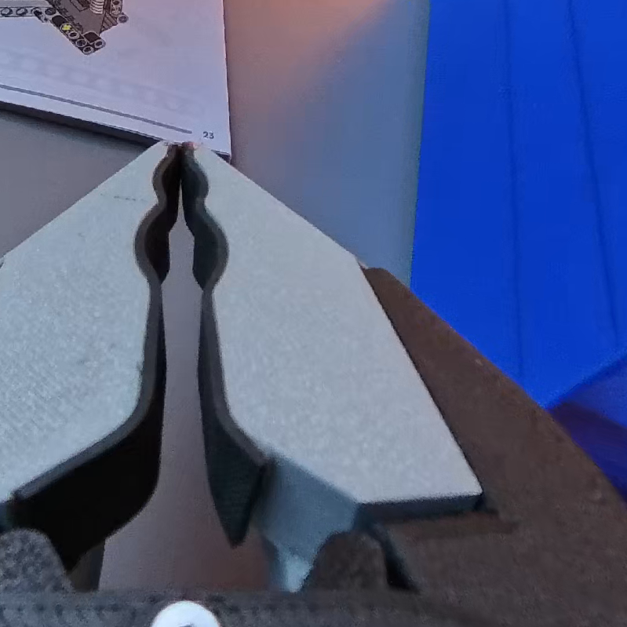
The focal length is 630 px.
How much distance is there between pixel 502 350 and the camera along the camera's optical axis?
0.177 meters

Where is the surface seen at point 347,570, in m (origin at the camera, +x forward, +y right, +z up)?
(0.064, 0.002, -0.022)

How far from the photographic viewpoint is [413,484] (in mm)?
74

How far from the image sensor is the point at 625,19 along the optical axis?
176 mm

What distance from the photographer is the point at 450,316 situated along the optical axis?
20.3cm

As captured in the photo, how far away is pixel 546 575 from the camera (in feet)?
0.226

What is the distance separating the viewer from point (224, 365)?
0.265 ft

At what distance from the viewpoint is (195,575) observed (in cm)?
16.0

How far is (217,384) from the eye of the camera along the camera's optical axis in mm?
78

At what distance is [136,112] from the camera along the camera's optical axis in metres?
0.190
